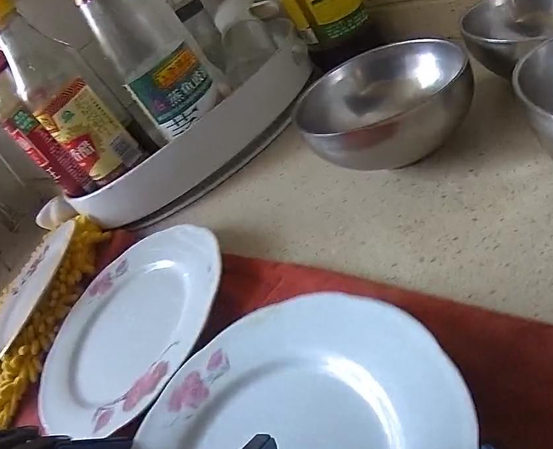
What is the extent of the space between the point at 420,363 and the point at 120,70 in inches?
13.05

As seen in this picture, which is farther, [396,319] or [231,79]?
[231,79]

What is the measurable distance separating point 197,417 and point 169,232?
185mm

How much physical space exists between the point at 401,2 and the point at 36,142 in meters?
0.368

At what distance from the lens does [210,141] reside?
1.306ft

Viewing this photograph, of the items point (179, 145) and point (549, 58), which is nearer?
point (549, 58)

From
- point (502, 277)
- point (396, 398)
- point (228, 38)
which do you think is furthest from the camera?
point (228, 38)

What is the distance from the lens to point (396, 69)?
31.7cm

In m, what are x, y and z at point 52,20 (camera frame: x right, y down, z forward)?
(-0.297, -0.275, 0.554)

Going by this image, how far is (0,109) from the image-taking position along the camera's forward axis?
0.405m

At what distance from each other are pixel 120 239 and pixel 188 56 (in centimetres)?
17.0

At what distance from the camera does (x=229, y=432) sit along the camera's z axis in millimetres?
186

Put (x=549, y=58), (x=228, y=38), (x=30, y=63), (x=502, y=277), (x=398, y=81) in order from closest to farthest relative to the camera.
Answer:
(x=502, y=277), (x=549, y=58), (x=398, y=81), (x=30, y=63), (x=228, y=38)

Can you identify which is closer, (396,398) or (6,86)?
(396,398)

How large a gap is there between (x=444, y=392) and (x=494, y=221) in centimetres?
12.9

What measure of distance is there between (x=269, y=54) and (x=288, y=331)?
308 millimetres

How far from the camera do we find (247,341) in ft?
0.678

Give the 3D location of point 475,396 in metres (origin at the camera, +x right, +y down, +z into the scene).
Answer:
(0.073, 0.062, 0.162)

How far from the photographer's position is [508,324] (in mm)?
177

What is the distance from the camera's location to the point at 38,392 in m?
0.350

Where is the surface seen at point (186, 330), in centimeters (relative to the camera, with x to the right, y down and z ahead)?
(-5.2, 5.8, 27.1)

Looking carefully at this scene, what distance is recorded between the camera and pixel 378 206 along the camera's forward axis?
0.938 ft

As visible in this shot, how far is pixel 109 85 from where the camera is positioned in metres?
0.410
